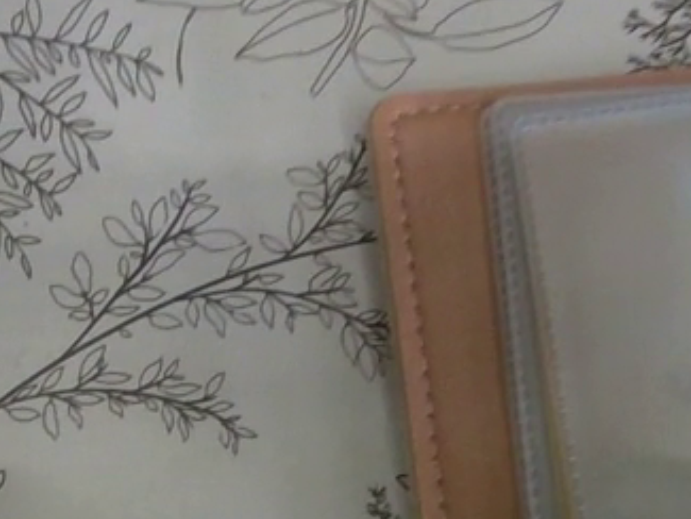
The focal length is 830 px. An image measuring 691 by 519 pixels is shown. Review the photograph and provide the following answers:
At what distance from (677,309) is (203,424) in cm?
7.1

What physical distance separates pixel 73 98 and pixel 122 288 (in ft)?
0.096

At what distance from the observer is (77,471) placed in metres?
0.114

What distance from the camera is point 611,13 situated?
0.426 feet

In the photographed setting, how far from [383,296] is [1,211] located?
2.23 inches

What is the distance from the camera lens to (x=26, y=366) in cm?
11.5

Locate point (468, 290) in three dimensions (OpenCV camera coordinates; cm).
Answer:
(1.7, 0.4, 12.0)

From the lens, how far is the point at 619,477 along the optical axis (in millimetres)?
121

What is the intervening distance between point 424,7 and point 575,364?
0.190 feet

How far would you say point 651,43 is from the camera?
130mm

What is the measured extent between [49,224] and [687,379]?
0.096 metres

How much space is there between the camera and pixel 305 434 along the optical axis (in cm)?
11.8

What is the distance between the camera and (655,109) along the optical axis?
0.421 ft

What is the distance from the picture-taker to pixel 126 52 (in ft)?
0.399

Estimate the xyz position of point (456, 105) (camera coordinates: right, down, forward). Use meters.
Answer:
(0.016, -0.023, 0.123)

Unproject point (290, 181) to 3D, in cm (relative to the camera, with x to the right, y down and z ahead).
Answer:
(-0.8, -1.1, 12.2)

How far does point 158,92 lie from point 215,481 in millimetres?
57

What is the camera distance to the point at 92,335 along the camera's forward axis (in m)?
0.116
